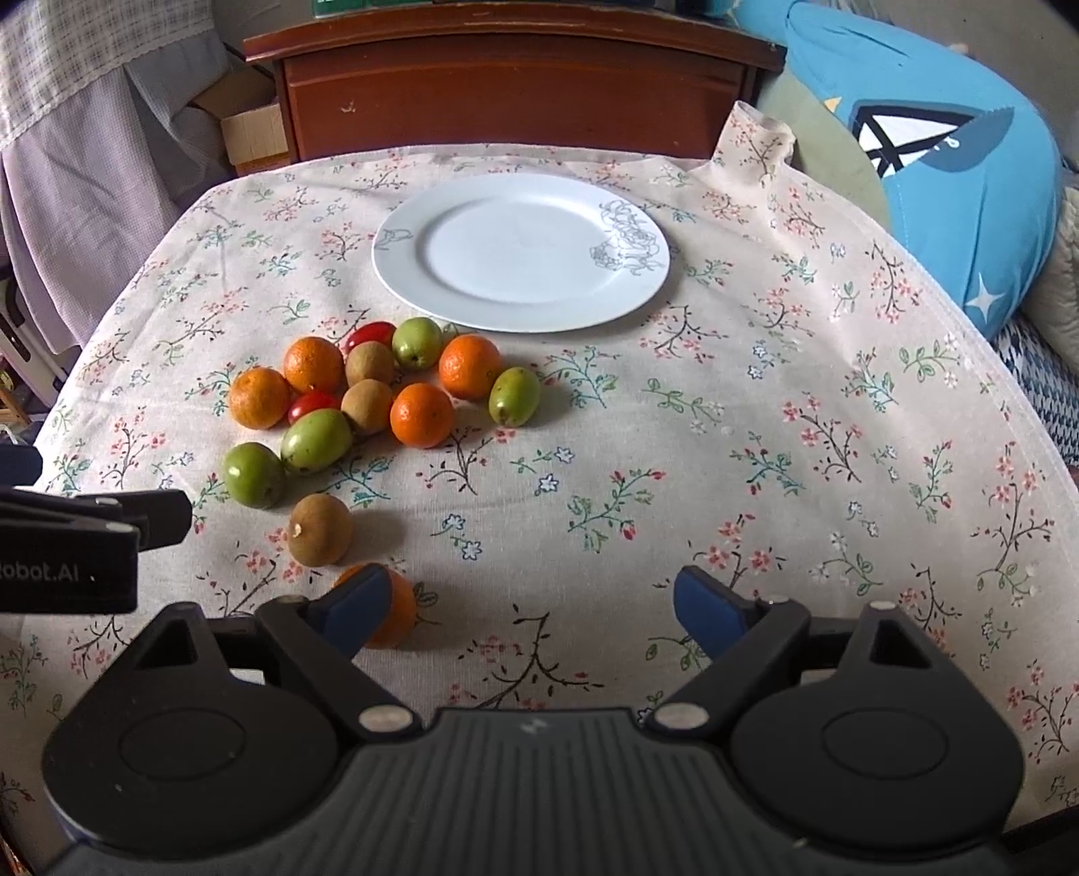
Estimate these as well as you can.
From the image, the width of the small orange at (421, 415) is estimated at three centimetres.
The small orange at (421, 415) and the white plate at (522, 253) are seventeen centimetres apart.
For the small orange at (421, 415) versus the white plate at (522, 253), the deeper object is the white plate.
